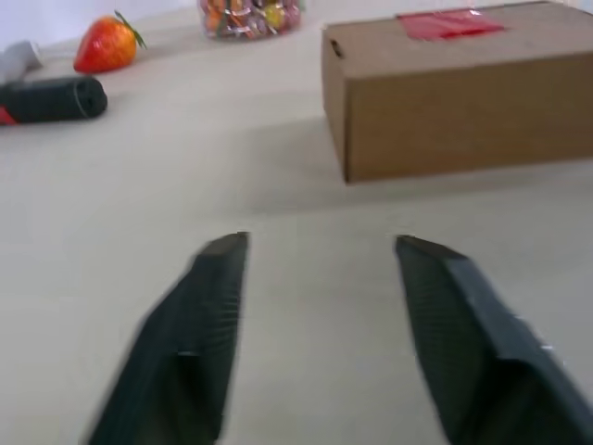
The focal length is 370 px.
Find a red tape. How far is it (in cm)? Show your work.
Position in the image: (449, 24)
Edges: (405, 28), (492, 20)
Apparent size = √((492 - 405)² + (28 - 20)²) = 87 px
True size ≈ 5.1 cm
Distance = focal length · true size / apparent size = 370 · 5.1 / 87 = 21.7 cm
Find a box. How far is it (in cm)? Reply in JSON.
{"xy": [463, 103], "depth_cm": 18.3}
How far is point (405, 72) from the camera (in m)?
0.173
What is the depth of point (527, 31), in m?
0.196
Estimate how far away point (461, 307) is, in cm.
6.4
